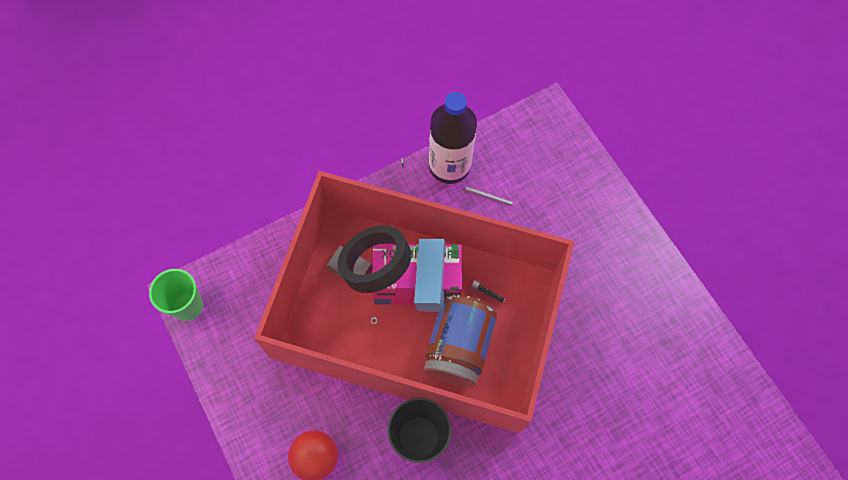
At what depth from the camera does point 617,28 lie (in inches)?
86.40

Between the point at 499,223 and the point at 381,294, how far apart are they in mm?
199

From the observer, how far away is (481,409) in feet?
3.327

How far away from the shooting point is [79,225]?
6.426ft

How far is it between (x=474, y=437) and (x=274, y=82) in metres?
1.334

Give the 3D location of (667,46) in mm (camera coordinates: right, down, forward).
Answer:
(687, -546, 2174)

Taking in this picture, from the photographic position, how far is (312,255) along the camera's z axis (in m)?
1.194

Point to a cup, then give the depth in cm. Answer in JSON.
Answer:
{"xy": [419, 430], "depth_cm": 109.8}

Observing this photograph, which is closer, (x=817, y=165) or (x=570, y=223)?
(x=570, y=223)

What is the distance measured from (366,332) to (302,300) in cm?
11.0

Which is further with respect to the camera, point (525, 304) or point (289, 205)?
point (289, 205)

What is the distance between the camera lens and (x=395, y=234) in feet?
3.526

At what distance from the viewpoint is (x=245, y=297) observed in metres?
1.171

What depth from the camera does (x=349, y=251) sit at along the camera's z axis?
3.572 feet

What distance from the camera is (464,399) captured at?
1.000m

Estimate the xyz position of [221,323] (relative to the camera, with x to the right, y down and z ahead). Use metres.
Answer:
(-0.304, 0.125, 1.156)

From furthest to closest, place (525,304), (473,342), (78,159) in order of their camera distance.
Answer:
(78,159) → (525,304) → (473,342)

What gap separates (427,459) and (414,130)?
3.963ft
